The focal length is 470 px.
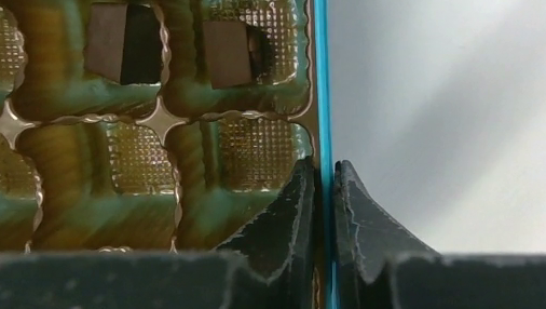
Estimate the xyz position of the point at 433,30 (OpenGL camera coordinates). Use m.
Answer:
(0.069, 0.053, -0.190)

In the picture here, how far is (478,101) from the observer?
19.7 centimetres

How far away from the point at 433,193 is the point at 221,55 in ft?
0.36

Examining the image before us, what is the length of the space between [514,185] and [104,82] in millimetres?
181

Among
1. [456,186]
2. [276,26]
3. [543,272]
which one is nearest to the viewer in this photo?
[543,272]

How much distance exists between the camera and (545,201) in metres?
0.21

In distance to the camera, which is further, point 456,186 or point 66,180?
point 456,186

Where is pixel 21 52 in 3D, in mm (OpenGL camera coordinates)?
(-88, 37, -174)

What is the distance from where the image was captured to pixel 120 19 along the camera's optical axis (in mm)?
172

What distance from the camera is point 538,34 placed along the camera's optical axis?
0.19 meters

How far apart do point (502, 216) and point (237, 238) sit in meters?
0.17

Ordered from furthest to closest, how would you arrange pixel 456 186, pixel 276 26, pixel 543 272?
pixel 456 186 > pixel 276 26 > pixel 543 272

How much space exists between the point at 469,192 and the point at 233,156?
0.11 meters

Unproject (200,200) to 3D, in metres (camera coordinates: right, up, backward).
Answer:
(-0.027, -0.017, -0.187)

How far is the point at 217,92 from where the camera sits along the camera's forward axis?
181mm

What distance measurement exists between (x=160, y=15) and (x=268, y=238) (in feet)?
0.37

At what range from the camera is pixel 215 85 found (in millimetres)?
178

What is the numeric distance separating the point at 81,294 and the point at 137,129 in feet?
0.51

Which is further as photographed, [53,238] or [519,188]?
[519,188]

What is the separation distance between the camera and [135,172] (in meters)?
0.19

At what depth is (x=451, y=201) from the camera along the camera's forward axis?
0.679 ft

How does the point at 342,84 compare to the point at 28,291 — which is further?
the point at 342,84

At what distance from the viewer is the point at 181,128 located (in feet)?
0.59
